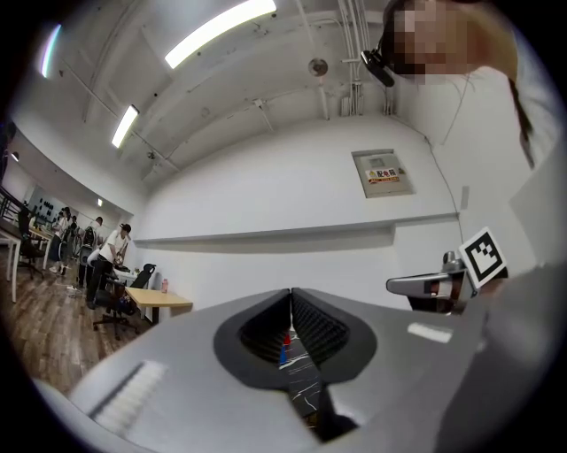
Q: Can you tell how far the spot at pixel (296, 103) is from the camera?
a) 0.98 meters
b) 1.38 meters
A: b
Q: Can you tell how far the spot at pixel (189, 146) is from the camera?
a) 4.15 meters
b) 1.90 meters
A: b
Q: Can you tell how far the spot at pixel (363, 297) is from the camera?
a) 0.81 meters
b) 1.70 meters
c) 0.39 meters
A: a
